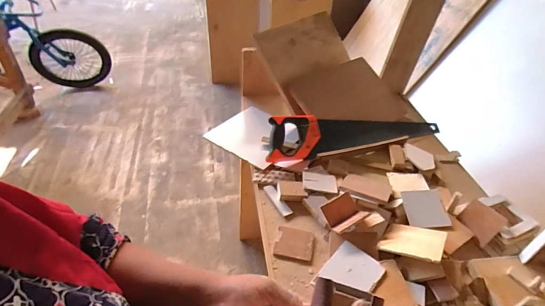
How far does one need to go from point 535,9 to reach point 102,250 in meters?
1.403

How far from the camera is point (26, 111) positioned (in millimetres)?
2290

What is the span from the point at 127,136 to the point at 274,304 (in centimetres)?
217.2

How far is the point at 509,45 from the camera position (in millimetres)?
1141

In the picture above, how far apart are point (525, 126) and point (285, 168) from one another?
2.953 ft

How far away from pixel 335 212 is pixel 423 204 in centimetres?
19.1

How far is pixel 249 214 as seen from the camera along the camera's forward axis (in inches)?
50.74

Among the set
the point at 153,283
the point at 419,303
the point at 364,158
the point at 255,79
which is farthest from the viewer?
the point at 255,79

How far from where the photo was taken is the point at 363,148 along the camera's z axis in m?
0.812

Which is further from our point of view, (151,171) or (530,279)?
(151,171)

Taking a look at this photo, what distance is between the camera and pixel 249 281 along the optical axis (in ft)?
1.200

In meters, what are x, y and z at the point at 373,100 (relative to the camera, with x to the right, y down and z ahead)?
(0.304, -0.158, 0.956)

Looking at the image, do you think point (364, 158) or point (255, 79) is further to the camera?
point (255, 79)

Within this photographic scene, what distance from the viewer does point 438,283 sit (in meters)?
0.550

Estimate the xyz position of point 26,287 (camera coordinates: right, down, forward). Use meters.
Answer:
(-0.178, 0.098, 0.231)

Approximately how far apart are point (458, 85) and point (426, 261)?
40.82 inches

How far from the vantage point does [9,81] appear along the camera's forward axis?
7.294 ft

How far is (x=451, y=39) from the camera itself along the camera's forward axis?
135.4 cm

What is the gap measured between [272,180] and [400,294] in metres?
0.339

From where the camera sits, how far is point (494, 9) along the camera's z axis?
1.214 meters

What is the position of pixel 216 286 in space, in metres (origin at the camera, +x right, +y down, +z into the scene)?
(-0.064, 0.153, 0.364)

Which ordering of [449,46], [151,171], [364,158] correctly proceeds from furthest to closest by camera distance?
[151,171]
[449,46]
[364,158]

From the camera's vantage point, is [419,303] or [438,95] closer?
[419,303]
